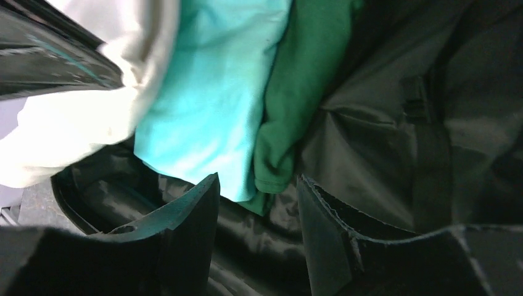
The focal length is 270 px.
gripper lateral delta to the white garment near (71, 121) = 15.8 cm to the left
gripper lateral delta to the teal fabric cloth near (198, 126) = 5.7 cm to the left
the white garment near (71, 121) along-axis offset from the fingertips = 7.7 cm
